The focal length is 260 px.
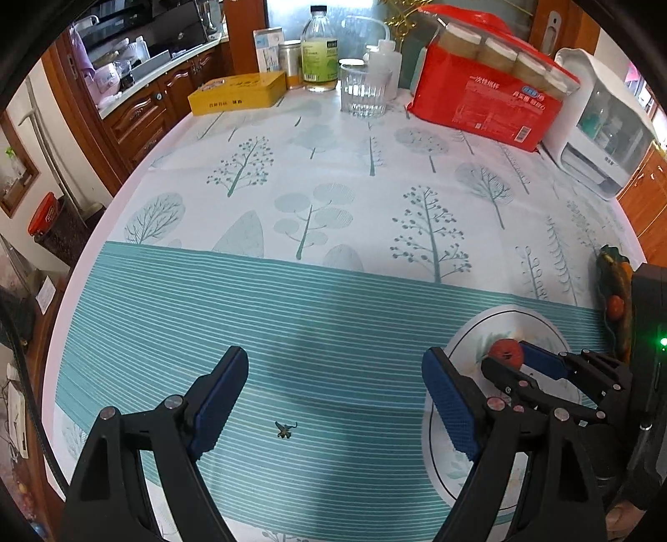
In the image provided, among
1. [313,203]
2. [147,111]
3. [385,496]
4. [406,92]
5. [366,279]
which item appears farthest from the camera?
[147,111]

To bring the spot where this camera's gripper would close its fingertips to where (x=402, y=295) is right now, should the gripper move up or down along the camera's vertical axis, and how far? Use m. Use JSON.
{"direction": "up", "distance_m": 0.024}

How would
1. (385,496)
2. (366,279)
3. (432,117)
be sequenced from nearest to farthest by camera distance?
(385,496)
(366,279)
(432,117)

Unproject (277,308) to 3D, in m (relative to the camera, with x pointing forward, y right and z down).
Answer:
(0.204, -0.044, 0.021)

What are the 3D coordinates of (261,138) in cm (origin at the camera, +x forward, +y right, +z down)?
(32.0, -10.2, -20.8)

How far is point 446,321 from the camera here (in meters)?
0.200

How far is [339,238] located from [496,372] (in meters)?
0.178

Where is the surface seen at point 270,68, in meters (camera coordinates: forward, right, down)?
(0.393, -0.132, -0.458)

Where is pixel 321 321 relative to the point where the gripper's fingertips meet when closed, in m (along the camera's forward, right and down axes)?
(0.070, -0.008, -0.004)

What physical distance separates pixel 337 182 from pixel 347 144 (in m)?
0.085

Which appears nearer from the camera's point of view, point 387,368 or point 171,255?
point 387,368

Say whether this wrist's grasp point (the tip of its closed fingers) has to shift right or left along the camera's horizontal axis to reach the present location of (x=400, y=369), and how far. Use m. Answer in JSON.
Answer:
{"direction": "right", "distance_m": 0.053}

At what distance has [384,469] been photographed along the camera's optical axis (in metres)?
0.148

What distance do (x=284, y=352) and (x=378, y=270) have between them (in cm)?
10.5

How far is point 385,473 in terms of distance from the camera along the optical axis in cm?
14.6

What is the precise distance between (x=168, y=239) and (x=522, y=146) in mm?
606

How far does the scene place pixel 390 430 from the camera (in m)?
0.161

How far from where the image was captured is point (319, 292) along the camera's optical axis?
8.34 inches

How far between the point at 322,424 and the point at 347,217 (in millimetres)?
187

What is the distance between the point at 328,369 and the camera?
0.601ft

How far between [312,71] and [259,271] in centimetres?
42.4

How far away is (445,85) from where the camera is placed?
276 mm

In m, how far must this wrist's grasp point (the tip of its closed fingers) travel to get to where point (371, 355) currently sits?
0.068

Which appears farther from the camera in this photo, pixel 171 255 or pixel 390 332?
pixel 171 255

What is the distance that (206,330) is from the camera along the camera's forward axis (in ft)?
0.637

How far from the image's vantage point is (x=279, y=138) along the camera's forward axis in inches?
12.52
